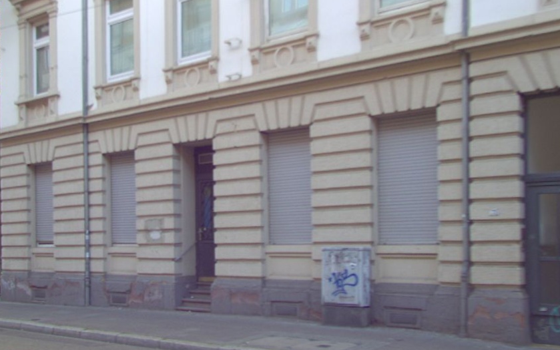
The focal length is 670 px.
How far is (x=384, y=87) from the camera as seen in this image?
37.8 feet

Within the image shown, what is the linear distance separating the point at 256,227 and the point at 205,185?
7.09 feet

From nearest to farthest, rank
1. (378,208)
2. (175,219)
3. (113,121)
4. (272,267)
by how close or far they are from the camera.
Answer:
(378,208) → (272,267) → (175,219) → (113,121)

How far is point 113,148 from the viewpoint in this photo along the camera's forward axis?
49.5 feet

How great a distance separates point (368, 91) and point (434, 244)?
2.70 m

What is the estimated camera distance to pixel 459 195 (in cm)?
1070

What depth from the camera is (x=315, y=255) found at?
40.0 feet

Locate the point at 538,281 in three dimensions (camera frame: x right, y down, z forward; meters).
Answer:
(3.71, 1.52, 10.14)

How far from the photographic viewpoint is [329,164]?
1195 cm

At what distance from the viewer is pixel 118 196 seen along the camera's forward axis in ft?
50.3

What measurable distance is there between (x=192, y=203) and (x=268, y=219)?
228 cm

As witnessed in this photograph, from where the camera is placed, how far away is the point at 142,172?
14.5 meters

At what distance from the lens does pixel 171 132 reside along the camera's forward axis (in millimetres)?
14125

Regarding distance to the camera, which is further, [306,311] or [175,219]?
[175,219]

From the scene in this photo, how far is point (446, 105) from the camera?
35.8 ft

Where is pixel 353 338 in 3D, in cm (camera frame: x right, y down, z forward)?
(106, 235, 987)

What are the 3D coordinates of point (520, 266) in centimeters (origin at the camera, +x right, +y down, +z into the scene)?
(341, 130, 1003)

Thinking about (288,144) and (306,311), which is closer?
(306,311)

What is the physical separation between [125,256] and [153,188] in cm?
177

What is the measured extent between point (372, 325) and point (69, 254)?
8.04 metres

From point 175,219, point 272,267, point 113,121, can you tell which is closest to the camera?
point 272,267

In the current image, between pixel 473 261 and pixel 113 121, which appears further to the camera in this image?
pixel 113 121

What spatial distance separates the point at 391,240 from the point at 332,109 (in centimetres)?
244
